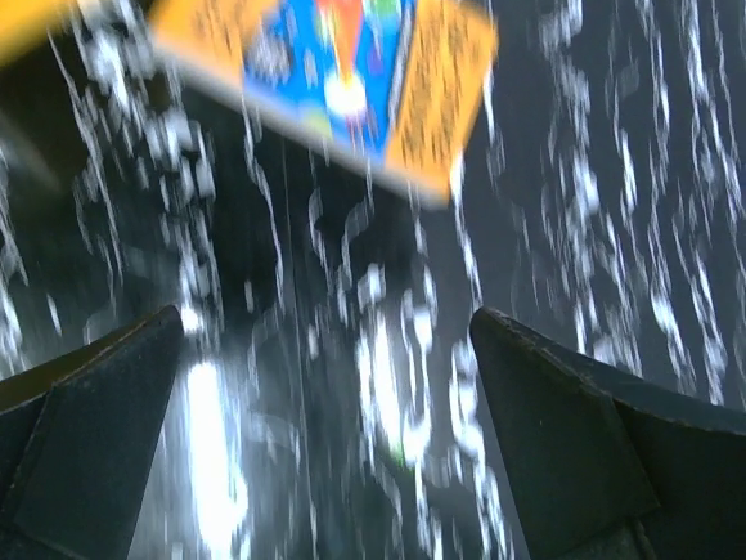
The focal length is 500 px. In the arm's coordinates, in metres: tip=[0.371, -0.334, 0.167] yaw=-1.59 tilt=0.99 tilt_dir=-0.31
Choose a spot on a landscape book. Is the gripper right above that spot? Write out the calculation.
Landscape book: at (341, 39)
Going straight down, the gripper lands at: (225, 304)
Gap right in the image ≈ 0.061 m
Gap up in the image ≈ 0.160 m
Image right, in the arm's axes = (cos(yaw), sin(yaw)) = (cos(-1.59), sin(-1.59)) = (-0.019, -1.000)
Image up, in the arm's axes = (-sin(yaw), cos(yaw)) = (1.000, -0.019)
Move = gap right × image right + gap up × image up = 0.061 × (-0.019, -1.000) + 0.160 × (1.000, -0.019) = (0.159, -0.064) m
New position = tip + move = (0.371, -0.334) + (0.159, -0.064) = (0.530, -0.398) m
Length of the move = √(0.159² + (-0.064)²) = 0.171 m
Lined up (within 0.02 m)? 0.171 ≥ 0.02, so no
